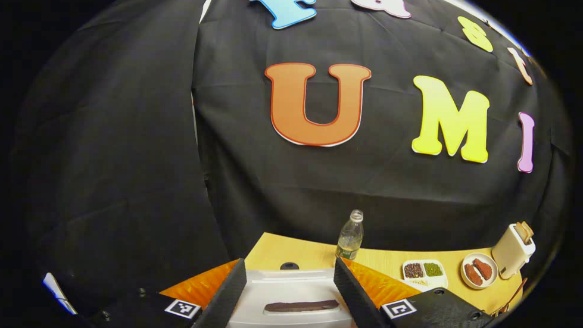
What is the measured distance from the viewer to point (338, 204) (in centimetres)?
55.5

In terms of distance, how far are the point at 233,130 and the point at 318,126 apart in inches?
10.12

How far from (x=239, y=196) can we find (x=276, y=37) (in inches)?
24.09

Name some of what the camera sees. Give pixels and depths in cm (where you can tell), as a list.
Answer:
- white divided dish (423, 271): 35.4 cm
- clear plastic bottle (349, 242)
- white toaster (515, 250)

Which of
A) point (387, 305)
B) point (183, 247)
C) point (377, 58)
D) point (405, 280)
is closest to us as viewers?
point (387, 305)

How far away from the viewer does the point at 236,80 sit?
0.519 metres

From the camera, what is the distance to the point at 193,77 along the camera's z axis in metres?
0.525

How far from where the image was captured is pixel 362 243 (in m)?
0.571

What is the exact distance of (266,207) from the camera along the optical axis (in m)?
0.616

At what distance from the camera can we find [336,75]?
1.531ft

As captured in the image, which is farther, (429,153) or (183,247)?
(183,247)

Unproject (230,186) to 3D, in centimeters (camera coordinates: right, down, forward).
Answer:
(-21.0, 8.6, 62.8)

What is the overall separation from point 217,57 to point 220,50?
29 mm

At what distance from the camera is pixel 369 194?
527mm

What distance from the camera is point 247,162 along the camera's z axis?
1.915ft

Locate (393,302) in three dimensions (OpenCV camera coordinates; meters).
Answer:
(0.049, 0.074, 0.057)

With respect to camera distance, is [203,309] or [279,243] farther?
[279,243]

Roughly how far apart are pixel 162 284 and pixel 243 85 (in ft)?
2.658
